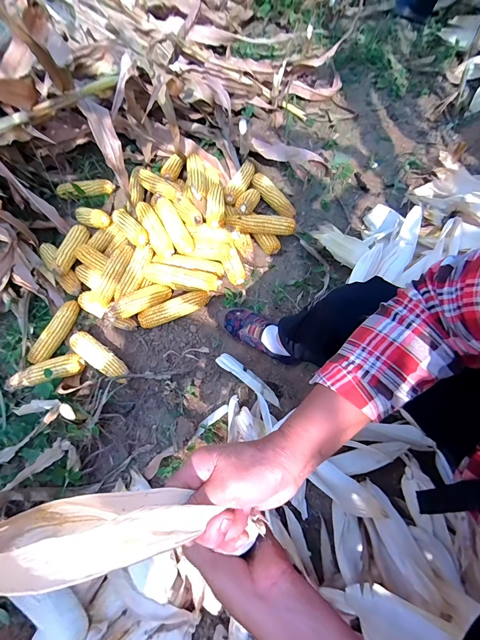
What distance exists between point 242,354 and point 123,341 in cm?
31.6

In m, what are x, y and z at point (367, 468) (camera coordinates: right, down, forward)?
(0.259, 0.301, 0.647)

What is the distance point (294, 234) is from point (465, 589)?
2.802 feet

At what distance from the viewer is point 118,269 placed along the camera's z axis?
844 mm

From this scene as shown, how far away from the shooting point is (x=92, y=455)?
0.702m

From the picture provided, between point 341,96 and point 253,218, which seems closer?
point 253,218

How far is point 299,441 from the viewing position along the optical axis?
27.3cm

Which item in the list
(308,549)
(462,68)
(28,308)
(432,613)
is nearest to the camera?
(432,613)

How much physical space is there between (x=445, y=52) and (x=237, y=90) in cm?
90.8

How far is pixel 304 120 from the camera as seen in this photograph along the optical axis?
121.7 centimetres

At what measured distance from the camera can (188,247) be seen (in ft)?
2.774

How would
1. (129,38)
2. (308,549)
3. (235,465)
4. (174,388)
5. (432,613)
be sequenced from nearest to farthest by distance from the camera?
(235,465) → (432,613) → (308,549) → (174,388) → (129,38)

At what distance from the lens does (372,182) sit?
1065mm

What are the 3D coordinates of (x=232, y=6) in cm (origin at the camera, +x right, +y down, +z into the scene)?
(-3.5, -152.9, 155.2)

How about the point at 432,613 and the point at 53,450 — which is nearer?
the point at 432,613

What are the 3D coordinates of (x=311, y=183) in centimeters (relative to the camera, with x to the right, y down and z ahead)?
(23.9, -45.5, 106.2)

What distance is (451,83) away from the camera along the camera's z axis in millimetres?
1208

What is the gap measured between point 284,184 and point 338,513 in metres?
0.951

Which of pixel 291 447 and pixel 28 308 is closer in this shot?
pixel 291 447

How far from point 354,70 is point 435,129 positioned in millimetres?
482

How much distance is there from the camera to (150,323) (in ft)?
2.731

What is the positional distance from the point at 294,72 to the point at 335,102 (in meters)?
0.194

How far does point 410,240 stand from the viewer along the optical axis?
0.790 meters
